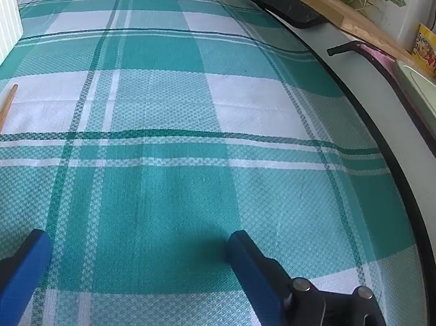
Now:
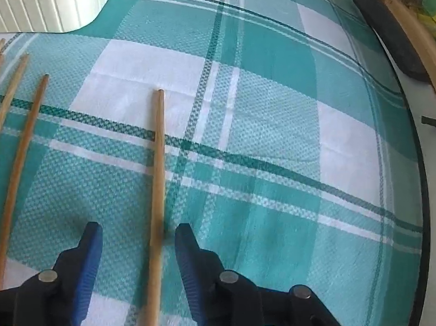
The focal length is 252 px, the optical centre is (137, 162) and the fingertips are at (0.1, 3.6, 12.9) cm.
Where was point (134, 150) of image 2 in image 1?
[26, 150]
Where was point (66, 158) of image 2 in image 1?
out of view
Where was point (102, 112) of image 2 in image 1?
[1, 130]
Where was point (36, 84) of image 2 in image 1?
out of view
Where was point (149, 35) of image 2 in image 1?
[41, 67]
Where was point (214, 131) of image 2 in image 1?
[97, 119]
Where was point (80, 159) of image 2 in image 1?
out of view
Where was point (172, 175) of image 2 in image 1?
[59, 160]
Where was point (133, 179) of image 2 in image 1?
[26, 172]
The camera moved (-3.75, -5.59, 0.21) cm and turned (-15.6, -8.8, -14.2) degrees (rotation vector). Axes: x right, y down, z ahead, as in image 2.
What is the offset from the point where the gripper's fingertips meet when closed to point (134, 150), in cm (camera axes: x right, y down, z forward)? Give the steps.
Match in image 1: (26, 150)
Lens distortion: small
With the camera's turn undone = (26, 150) rotated by (15.6, 8.8, 14.2) degrees = (79, 59)
Parallax in y = 59 - 150 = -91 px
Pixels from centre = 59 - 162 = -103 px
Depth = (focal length * move down - pixels from centre * move ahead) / parallax = (252 * (-5.59) - (-103) * 0.21) / (-91) = (-1408.68 - (-21.63)) / (-91) = -1387.05 / (-91) = 15.2 cm
Right of the camera = (x - centre x) * depth / focal length = (134 - 137) * 15.2 / 252 = -0.2 cm
Down from the camera = (y - centre y) * depth / focal length = (150 - 162) * 15.2 / 252 = -0.7 cm
Offset = (right, down, depth) - fingertips = (-0.2, -0.7, 15.2) - (0.1, 3.6, 12.9) = (-0.3, -4.3, 2.3) cm
Between the fingers? no
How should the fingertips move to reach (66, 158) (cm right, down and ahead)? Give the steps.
Match in image 1: out of view, so can't triangulate
Depth ≈ 14.5 cm
Right of the camera = (x - centre x) * depth / focal length = (66 - 137) * 14.5 / 252 = -4.1 cm
Down from the camera = (y - centre y) * depth / focal length = (158 - 162) * 14.5 / 252 = -0.2 cm
Offset = (right, down, depth) - fingertips = (-4.1, -0.2, 14.5) - (0.1, 3.6, 12.9) = (-4.2, -3.8, 1.6) cm
Between the fingers? no
